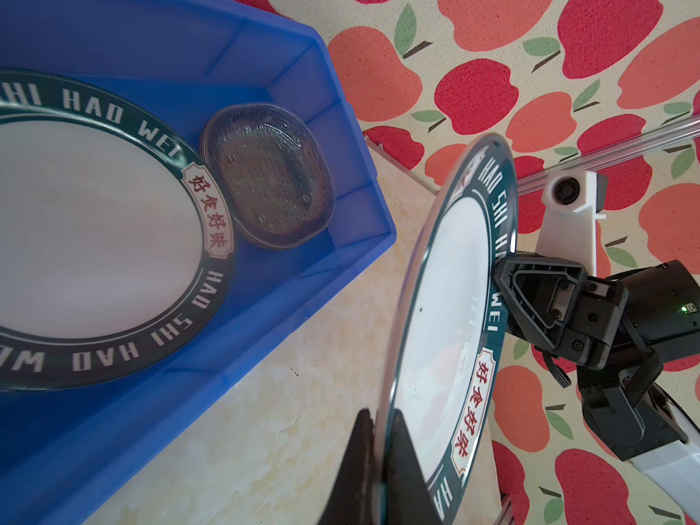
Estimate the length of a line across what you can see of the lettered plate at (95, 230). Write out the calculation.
Physical size ≈ 17.9 cm
Edges: (95, 87), (95, 382)
Size in pixels = 382 - 87 = 295 px
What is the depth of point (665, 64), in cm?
52.7
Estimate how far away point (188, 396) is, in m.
0.165
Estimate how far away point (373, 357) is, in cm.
44.4
